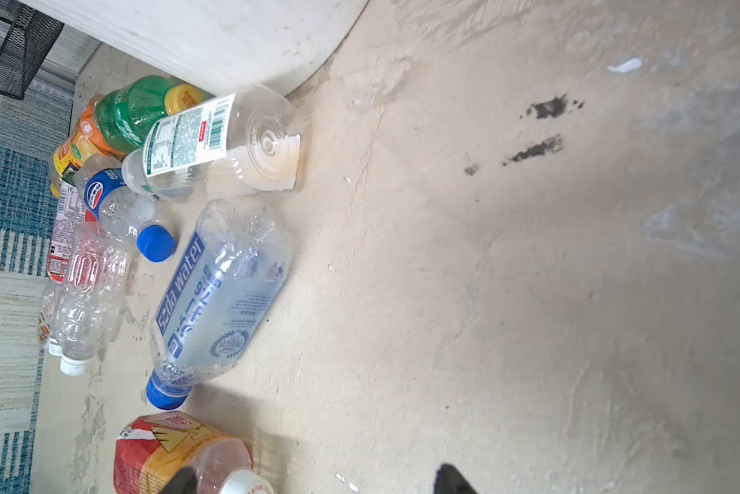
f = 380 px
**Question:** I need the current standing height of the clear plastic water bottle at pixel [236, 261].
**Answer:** approximately 59 millimeters

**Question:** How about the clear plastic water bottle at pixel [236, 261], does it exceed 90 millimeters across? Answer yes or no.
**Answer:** no

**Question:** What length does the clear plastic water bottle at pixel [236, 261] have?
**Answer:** approximately 161 millimeters

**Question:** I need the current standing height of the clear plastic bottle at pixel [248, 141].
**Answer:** approximately 63 millimeters

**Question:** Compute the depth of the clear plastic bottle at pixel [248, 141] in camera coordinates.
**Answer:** approximately 228 millimeters

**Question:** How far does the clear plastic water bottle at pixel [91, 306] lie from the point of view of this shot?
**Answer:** approximately 402 millimeters

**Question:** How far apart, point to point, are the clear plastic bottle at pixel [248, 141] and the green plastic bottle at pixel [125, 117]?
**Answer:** approximately 197 millimeters

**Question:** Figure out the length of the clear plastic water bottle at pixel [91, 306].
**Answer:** approximately 160 millimeters

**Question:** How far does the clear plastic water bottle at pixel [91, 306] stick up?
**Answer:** approximately 58 millimeters

